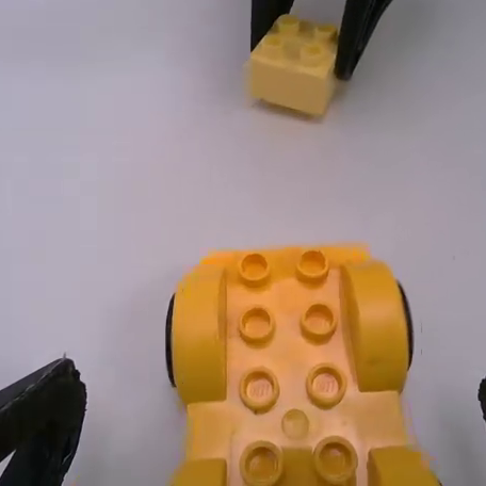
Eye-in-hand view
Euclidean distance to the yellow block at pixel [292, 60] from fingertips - 12.2 centimeters.
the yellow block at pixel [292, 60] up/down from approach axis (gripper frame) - Up 6.2 centimeters.
